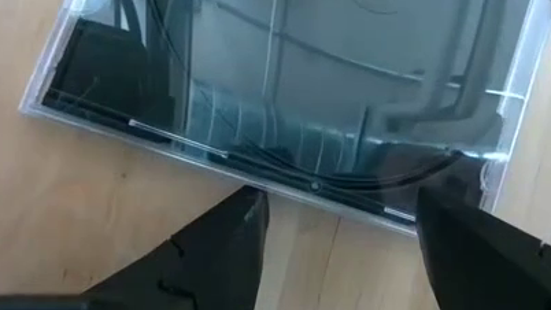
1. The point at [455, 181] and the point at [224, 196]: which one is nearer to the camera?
the point at [224, 196]
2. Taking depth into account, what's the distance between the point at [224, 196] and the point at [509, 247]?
6.6 cm
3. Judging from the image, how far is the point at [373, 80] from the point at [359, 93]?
0.6 cm
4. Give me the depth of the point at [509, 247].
7.2 cm
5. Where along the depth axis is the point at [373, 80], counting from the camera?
12.5 cm
